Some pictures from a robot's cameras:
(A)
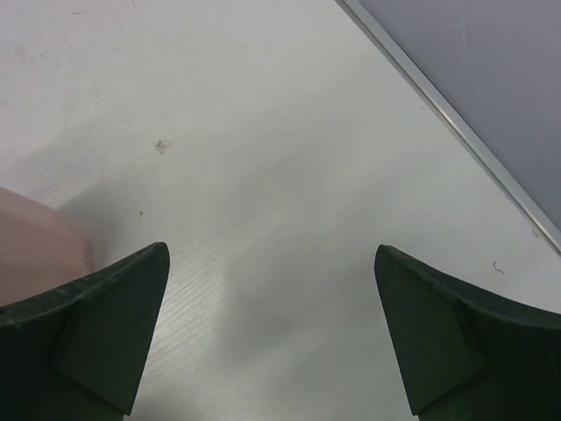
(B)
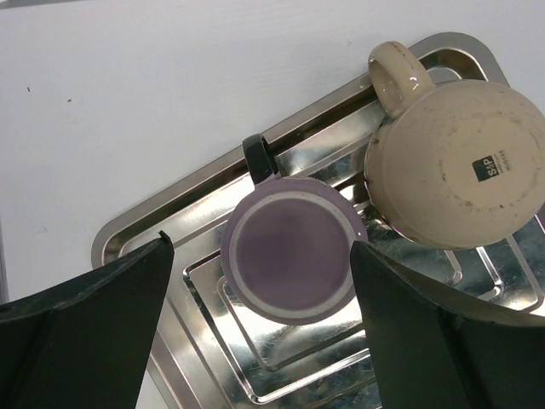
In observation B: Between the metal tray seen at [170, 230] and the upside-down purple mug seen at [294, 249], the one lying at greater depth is the metal tray.
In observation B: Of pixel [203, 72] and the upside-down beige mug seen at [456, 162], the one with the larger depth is pixel [203, 72].
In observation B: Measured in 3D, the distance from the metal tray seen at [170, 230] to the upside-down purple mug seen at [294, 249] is 0.136 meters.
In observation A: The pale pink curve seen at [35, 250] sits 0.176 meters from the camera.
